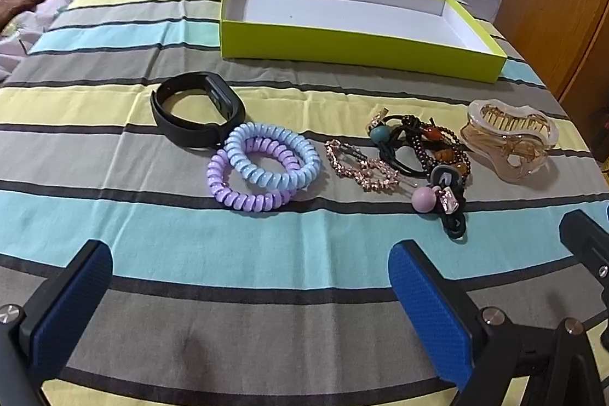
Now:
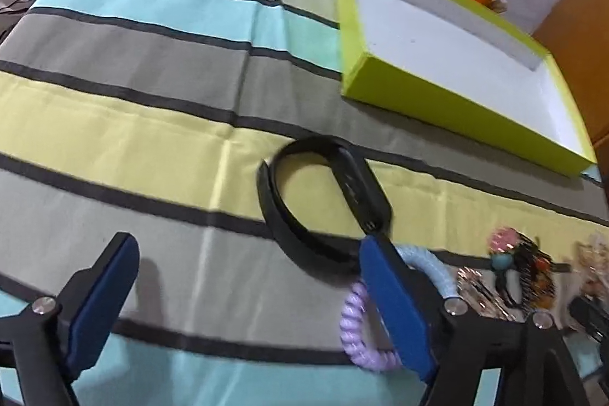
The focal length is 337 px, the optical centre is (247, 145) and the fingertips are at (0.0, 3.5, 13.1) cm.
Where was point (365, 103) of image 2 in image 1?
[241, 58]
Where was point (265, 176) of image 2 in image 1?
[153, 98]
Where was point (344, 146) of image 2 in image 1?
[208, 75]
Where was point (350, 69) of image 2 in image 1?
[221, 39]
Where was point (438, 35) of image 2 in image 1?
[323, 9]
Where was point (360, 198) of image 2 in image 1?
[219, 101]
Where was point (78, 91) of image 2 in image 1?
[56, 87]
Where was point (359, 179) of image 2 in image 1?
[217, 90]
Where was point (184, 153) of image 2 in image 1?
[112, 102]
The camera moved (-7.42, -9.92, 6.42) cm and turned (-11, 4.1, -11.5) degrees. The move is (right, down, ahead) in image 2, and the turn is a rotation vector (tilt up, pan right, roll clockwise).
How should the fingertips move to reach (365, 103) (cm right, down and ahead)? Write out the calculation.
In image 1: (241, 58)
Lens distortion: small
Without the rotation = (241, 58) rotated by (11, -4.1, 11.5) degrees = (241, -17)
Parallax in x = 241 - 365 = -124 px
Pixels from centre = 241 - 247 = -6 px
Depth = (focal length * move right - pixels from centre * move ahead) / parallax = (337 * (-7.42) - (-6) * 6.42) / (-124) = (-2500.54 - (-38.52)) / (-124) = -2462.02 / (-124) = 19.9 cm
Right of the camera: about 7.2 cm
Down from the camera: about -2.6 cm
From the fingertips = (right, down, depth) - fingertips = (7.2, -2.6, 19.9) - (0.0, 3.5, 13.1) = (7.2, -6.1, 6.8) cm
Between the fingers? no
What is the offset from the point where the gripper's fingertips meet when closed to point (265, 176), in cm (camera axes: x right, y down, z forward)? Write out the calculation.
In image 1: (153, 98)
Lens distortion: small
Without the rotation = (153, 98) rotated by (11, -4.1, 11.5) degrees = (140, 6)
Parallax in y = 6 - 176 = -170 px
Pixels from centre = 6 - 145 = -139 px
Depth = (focal length * move down - pixels from centre * move ahead) / parallax = (337 * (-9.92) - (-139) * 6.42) / (-170) = (-3343.04 - (-892.38)) / (-170) = -2450.66 / (-170) = 14.4 cm
Right of the camera = (x - centre x) * depth / focal length = (265 - 247) * 14.4 / 337 = 0.8 cm
Down from the camera = (y - centre y) * depth / focal length = (176 - 145) * 14.4 / 337 = 1.3 cm
From the fingertips = (right, down, depth) - fingertips = (0.8, 1.3, 14.4) - (0.0, 3.5, 13.1) = (0.8, -2.2, 1.3) cm
Between the fingers? no
